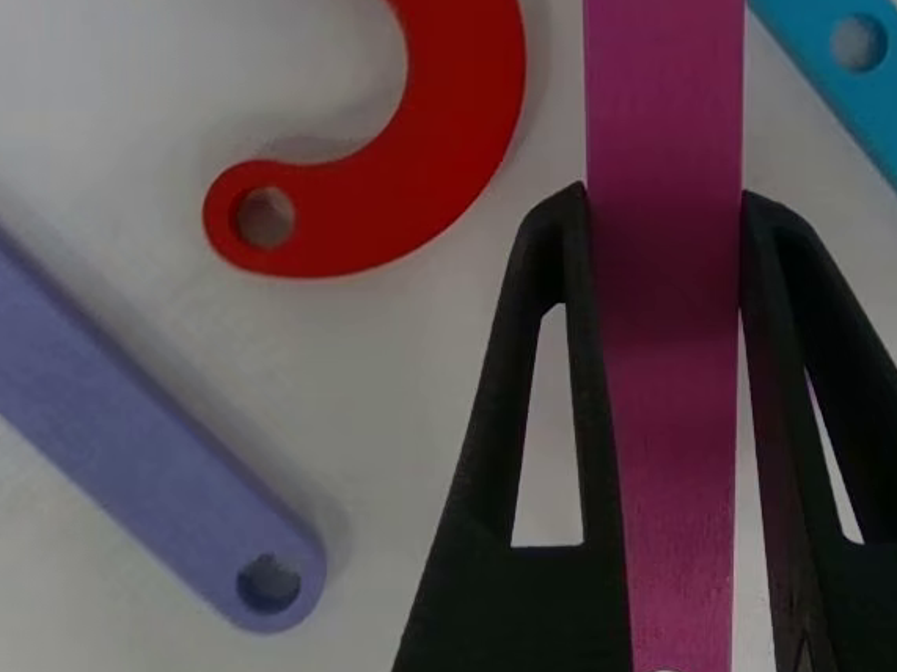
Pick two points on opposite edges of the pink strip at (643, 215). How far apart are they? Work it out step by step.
True size ~ 1.8 cm
Edge pixels: (591, 215), (740, 215)
Size in the image = 740 - 591 = 149 px
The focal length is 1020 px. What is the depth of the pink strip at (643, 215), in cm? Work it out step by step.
Depth = focal length * true size / size in the image = 1020 * 1.8 / 149 = 12.3 cm
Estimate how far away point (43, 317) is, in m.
0.152
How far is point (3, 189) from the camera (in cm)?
15.8
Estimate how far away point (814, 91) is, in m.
0.174
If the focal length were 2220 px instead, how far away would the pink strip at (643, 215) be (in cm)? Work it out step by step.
Depth = focal length * true size / size in the image = 2220 * 1.8 / 149 = 26.8 cm
